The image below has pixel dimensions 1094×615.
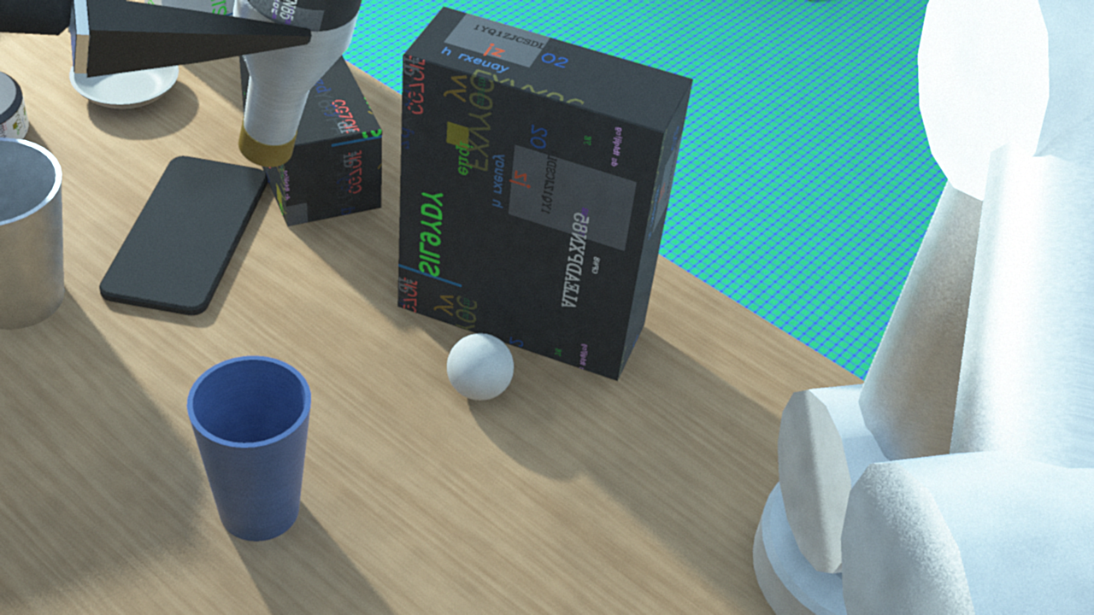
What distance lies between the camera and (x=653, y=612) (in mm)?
797

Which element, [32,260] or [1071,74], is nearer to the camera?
[1071,74]

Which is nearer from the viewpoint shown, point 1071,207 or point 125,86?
point 1071,207

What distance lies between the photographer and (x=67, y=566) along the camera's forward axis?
2.573ft

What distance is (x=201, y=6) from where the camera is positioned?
1126 mm

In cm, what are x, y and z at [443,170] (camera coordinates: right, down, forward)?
(-6.4, -8.4, 85.5)

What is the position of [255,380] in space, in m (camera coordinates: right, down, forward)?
(-0.165, 0.041, 0.786)

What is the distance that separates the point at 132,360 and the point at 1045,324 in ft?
1.984

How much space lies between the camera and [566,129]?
2.624ft

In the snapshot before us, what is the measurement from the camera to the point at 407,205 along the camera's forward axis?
88.6cm

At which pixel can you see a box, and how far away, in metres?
(534,188), 0.838 metres

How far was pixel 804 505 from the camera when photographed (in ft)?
2.506

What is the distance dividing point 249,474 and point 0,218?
0.300 meters

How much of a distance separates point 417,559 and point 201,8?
542 mm

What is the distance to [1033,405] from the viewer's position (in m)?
0.473

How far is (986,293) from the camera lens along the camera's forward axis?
1.674ft

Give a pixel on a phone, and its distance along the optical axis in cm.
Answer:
[185, 236], 97.2 cm

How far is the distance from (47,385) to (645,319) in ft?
1.299

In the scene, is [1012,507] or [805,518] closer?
[1012,507]
